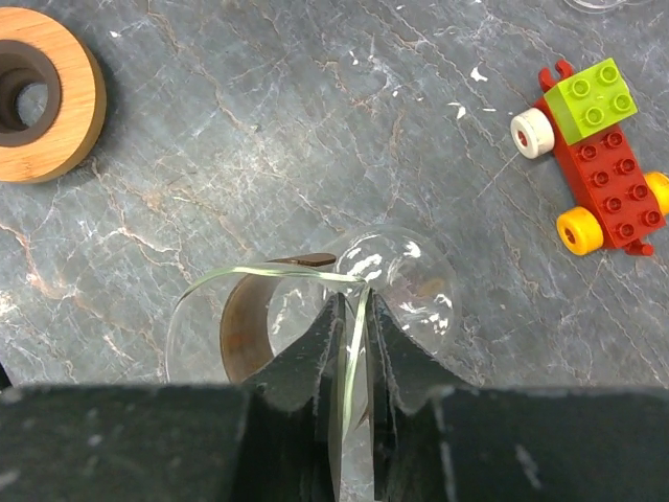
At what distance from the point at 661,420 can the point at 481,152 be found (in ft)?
0.862

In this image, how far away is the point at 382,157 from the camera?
278 mm

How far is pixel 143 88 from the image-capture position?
0.289 metres

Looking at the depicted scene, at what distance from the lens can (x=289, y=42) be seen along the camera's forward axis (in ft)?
0.924

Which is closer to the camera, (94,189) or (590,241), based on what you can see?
(590,241)

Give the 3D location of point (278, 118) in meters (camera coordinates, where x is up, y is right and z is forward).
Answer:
(0.082, -0.034, 0.283)

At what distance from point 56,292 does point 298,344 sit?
0.840ft

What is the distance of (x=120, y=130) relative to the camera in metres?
0.290

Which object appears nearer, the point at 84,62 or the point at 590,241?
the point at 590,241

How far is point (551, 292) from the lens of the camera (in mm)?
272

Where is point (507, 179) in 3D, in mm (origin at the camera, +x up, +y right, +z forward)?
(44, 107, 273)

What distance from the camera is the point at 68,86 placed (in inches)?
10.52

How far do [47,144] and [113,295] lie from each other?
9.6 cm

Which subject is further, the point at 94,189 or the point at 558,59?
the point at 94,189

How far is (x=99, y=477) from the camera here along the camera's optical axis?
0.101ft

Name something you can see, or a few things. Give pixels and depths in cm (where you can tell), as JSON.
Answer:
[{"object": "clear glass vessel", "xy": [401, 277]}, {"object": "red toy brick car", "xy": [599, 158], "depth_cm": 24.3}]

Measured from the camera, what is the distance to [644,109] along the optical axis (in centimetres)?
26.6

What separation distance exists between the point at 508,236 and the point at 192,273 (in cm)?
19.8
